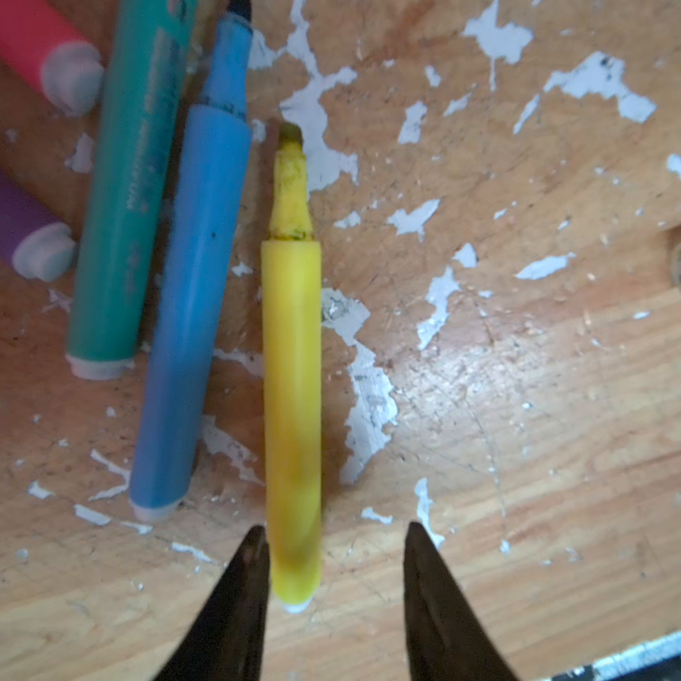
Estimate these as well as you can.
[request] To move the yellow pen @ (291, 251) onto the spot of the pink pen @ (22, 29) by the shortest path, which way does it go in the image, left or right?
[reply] left
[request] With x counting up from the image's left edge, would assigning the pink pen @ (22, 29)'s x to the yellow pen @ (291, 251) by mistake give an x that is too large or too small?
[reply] too small
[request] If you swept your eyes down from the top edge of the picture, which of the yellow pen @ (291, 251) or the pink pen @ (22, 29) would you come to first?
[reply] the pink pen
